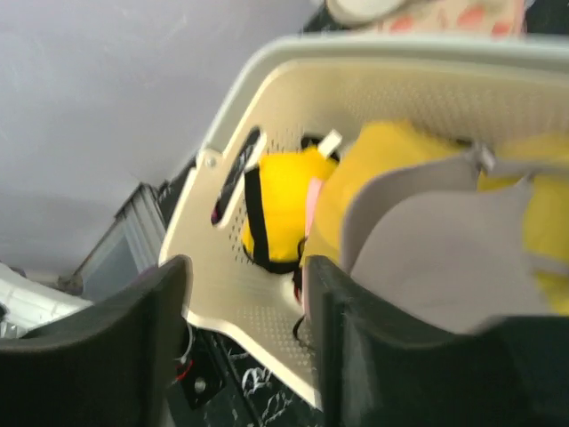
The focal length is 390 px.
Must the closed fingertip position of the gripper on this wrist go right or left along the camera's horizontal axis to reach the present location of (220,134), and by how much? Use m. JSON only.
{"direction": "left", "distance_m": 0.053}

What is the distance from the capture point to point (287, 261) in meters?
0.457

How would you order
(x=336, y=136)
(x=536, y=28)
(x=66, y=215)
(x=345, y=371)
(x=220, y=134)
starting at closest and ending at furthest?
(x=345, y=371), (x=220, y=134), (x=336, y=136), (x=536, y=28), (x=66, y=215)

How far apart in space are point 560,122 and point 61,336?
31.5cm

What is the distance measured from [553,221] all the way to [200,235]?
1.024 ft

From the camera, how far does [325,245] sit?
1.258 feet

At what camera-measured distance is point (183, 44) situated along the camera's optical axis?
0.589 m

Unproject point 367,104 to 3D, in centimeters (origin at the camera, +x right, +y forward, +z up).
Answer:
(7.9, 37.2, 10.4)

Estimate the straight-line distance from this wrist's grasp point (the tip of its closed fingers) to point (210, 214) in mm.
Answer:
274

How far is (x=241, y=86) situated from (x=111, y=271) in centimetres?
55.5

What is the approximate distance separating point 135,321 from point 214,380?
0.522 metres

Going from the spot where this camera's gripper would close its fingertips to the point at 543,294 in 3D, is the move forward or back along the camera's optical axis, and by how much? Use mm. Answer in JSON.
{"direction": "forward", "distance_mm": 119}

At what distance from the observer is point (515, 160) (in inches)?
12.41

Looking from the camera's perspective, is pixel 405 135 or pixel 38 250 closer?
pixel 405 135

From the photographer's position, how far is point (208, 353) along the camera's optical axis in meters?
0.571

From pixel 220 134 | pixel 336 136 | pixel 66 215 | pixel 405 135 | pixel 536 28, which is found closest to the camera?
pixel 405 135

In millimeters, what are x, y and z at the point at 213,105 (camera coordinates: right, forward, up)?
(-127, 686, 193)

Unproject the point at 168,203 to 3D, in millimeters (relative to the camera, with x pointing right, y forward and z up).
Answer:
(-230, 752, 20)

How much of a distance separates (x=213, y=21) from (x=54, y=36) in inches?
8.89

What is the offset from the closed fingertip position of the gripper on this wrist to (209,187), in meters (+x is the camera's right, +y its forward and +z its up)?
(-0.065, 0.255, 0.046)

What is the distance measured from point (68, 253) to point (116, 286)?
0.115m

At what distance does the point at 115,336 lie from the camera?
0.069m

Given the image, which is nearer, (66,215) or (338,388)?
(338,388)

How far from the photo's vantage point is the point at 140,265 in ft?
2.419

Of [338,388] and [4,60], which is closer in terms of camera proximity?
[338,388]

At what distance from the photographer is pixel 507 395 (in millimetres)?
35

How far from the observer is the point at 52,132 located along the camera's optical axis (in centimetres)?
57.8
